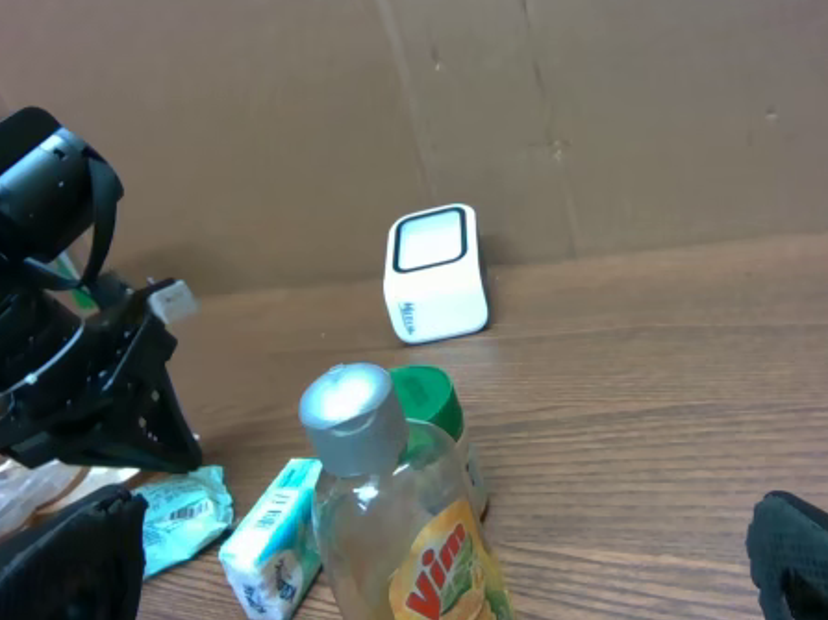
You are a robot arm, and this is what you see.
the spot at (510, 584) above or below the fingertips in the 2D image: below
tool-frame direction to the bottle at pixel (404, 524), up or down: down
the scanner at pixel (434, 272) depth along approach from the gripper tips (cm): 42.3
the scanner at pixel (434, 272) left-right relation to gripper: left
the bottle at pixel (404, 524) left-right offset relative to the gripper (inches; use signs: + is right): -0.8
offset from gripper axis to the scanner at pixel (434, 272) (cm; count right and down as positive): [-2.9, 13.0]
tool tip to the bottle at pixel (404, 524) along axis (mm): 73
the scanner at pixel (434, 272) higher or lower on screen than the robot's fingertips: higher
